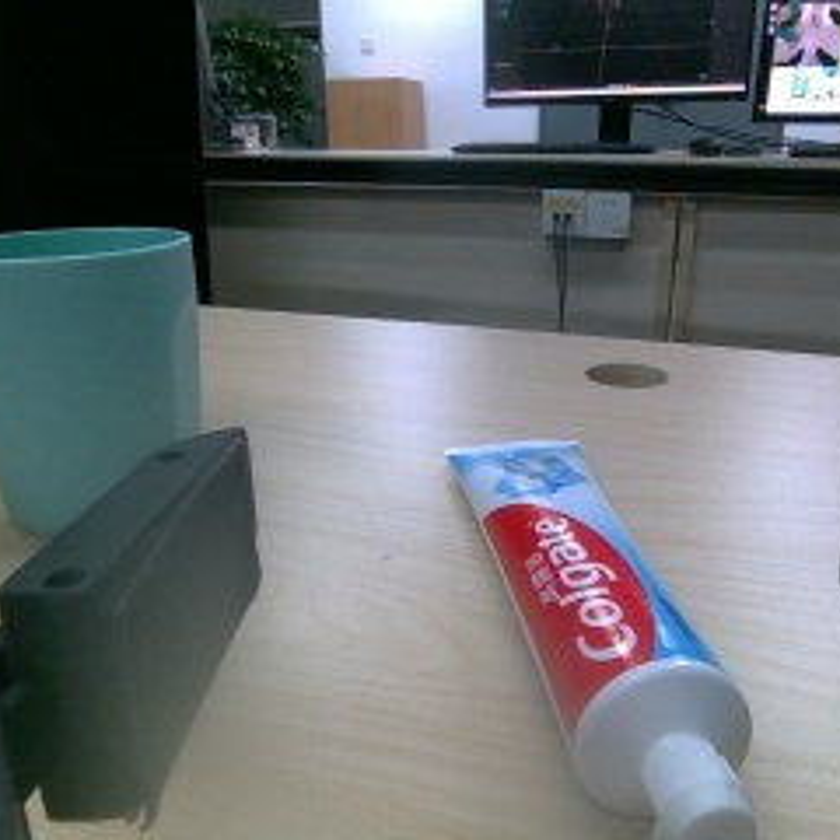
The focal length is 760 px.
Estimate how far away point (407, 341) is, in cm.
52.4
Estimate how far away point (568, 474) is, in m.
0.263
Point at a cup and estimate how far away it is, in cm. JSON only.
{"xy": [68, 306], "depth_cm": 23.7}
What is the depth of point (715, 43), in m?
1.570
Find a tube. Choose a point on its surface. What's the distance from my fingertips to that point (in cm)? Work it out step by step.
Where the fingertips would meet: at (545, 463), depth: about 11.2 cm
Tube: at (642, 691), depth: about 14.9 cm
Ahead = object depth - fingertip depth = 14.9 - 11.2 = 3.7 cm
Right of the fingertips: about 2.2 cm
Down from the fingertips: about 4.7 cm
Distance = sqrt(ahead^2 + right^2 + down^2) = sqrt(3.7^2 + 2.2^2 + 4.7^2) = 6.4 cm
